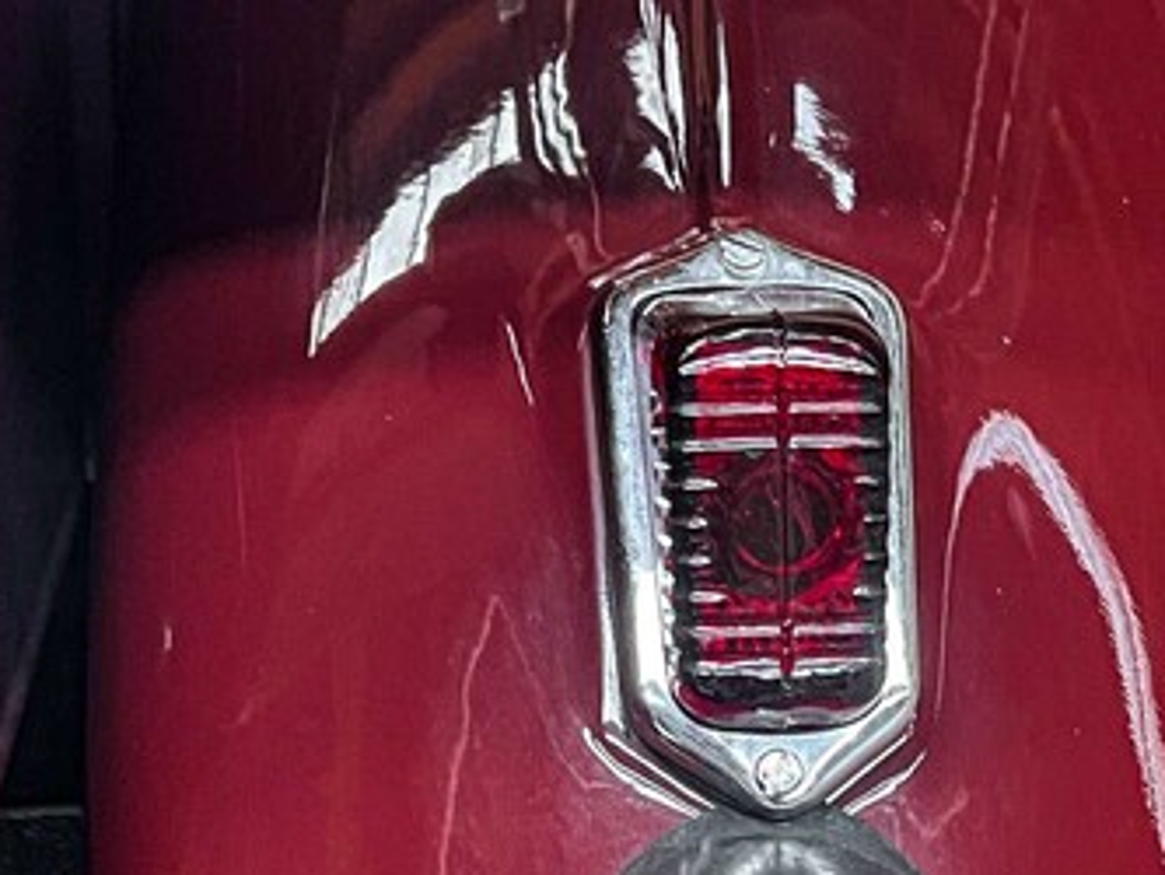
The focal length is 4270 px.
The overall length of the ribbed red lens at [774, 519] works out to 3 inches.
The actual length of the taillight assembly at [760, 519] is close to 4 inches.
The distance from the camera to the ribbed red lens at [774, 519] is 30 inches.
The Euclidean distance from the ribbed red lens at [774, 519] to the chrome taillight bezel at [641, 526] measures 1 inch.
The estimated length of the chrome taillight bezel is 4 inches.
